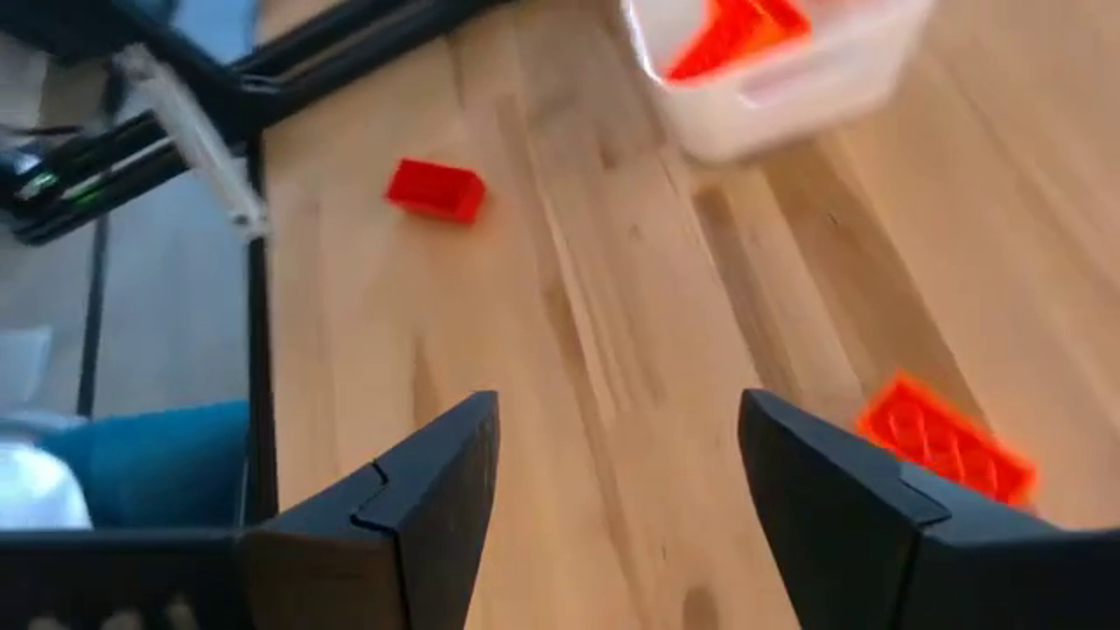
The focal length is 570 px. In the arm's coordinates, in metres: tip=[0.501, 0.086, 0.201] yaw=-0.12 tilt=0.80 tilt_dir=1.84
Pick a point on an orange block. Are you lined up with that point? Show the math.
Orange block: at (947, 436)
Going straight down, the gripper lands at: (735, 488)
Error right in the image ≈ 0.092 m
Error up in the image ≈ 0.018 m
Image right, in the arm's axes = (cos(yaw), sin(yaw)) = (cos(-0.12), sin(-0.12)) = (0.993, -0.120)
Image up, in the arm's axes = (-sin(yaw), cos(yaw)) = (0.120, 0.993)
Move = error right × image right + error up × image up = 0.092 × (0.993, -0.120) + 0.018 × (0.120, 0.993) = (0.094, 0.007) m
New position = tip + move = (0.501, 0.086) + (0.094, 0.007) = (0.595, 0.093) m
Length of the move = √(0.094² + 0.007²) = 0.094 m
Lined up (within 0.02 m)? 0.094 ≥ 0.02, so no
